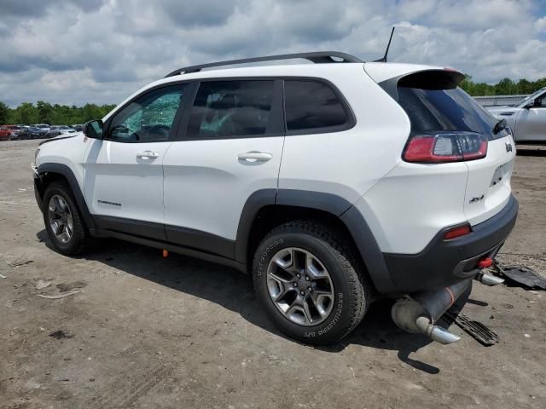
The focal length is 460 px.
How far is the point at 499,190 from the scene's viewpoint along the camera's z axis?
3.01 meters

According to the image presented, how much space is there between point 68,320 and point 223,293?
1.23 meters

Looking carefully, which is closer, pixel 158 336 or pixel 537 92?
pixel 158 336

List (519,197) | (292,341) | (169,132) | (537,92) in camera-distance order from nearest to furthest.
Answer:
(292,341), (169,132), (519,197), (537,92)

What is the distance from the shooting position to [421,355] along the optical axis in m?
2.95

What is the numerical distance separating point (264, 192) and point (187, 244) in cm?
99

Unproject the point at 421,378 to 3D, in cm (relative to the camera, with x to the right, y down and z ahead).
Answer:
(88, 103, 270)

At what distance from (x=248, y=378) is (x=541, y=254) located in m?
3.47

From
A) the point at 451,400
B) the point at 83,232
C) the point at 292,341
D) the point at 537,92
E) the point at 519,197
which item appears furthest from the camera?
the point at 537,92

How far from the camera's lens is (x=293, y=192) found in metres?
2.92

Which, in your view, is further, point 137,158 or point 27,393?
point 137,158

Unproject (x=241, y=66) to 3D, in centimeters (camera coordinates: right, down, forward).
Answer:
(-24, -107, 354)

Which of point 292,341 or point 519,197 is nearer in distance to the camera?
point 292,341

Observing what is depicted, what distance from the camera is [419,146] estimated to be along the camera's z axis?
254cm

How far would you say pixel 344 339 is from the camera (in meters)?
3.18

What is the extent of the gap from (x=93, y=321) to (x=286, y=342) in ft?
4.89

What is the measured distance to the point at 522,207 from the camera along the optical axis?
21.0 feet

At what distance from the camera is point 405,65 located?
2889mm

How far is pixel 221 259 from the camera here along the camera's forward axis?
11.6 ft

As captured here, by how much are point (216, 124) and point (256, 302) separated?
58.1 inches

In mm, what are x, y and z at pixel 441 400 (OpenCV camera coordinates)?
(923, 1073, 2496)

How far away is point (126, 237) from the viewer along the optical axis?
425 centimetres

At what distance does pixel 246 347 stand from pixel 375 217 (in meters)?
1.25
